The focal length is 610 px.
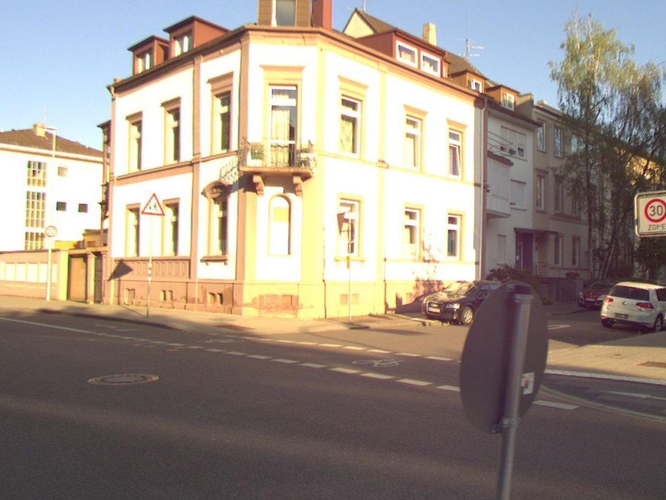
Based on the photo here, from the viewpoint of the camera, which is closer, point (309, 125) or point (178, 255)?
point (309, 125)

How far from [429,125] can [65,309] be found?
54.6 ft

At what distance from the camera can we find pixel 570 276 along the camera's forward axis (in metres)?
36.5

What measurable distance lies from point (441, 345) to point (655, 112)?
27.6 m

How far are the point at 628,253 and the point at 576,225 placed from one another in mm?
8983

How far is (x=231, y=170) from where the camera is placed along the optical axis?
21723 mm

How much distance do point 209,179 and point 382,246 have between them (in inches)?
262

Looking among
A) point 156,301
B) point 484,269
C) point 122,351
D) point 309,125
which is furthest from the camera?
point 484,269

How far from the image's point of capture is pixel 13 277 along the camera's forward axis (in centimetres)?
3804

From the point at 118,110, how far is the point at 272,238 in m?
11.9

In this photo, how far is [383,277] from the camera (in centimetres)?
2302

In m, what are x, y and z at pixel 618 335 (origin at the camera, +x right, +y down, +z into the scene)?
(8.33, 2.45, 17.00)

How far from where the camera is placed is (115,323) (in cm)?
2017

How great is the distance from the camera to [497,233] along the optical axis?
33983 millimetres

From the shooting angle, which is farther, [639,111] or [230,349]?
[639,111]

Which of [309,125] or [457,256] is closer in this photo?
[309,125]

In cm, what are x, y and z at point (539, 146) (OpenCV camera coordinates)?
(1330, -649, 3814)

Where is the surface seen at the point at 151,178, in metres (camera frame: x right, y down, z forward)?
(-7.26, -2.84, 26.09)

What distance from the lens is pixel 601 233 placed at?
4308 centimetres

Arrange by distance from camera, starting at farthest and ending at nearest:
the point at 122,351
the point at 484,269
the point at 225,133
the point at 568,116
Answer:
the point at 568,116
the point at 484,269
the point at 225,133
the point at 122,351

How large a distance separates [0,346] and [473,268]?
18.7 m

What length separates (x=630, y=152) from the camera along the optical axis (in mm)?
34692

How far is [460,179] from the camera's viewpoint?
87.2 feet
